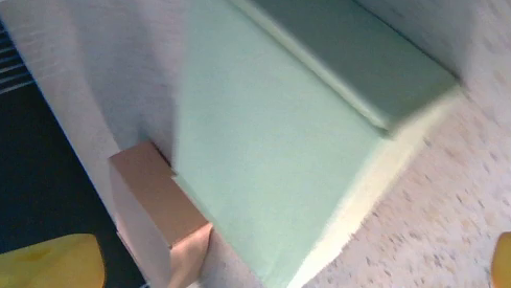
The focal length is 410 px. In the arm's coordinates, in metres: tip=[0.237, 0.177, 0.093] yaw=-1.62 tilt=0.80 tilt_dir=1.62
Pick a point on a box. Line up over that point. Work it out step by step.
Box: at (161, 227)
Spot straight below the gripper: (466, 115)
Offset right in the picture ≈ -0.201 m
Offset up in the picture ≈ -0.177 m
Picture right, in the arm's axes = (cos(yaw), sin(yaw)) = (cos(-1.62), sin(-1.62)) = (-0.049, -0.999)
Picture up, in the arm's axes = (-sin(yaw), cos(yaw)) = (0.999, -0.049)
Move = offset right × picture right + offset up × picture up = -0.201 × (-0.049, -0.999) + (-0.177) × (0.999, -0.049) = (-0.167, 0.209) m
New position = tip + move = (0.237, 0.177) + (-0.167, 0.209) = (0.070, 0.386) m
Length of the move = √((-0.167)² + 0.209²) = 0.268 m
Lined up to begin with (within 0.02 m)? 0.268 ≥ 0.02, so no
